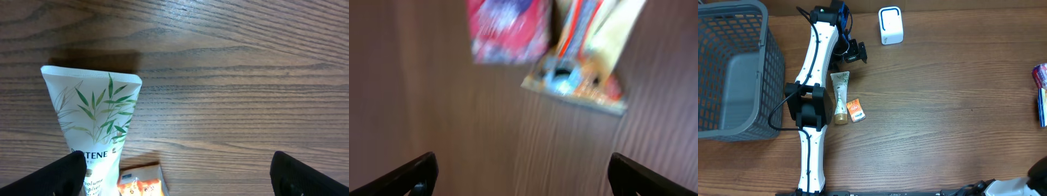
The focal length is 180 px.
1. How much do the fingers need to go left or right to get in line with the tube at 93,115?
Left: 2.5 inches
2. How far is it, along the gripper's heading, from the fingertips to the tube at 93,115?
Around 2.0 inches
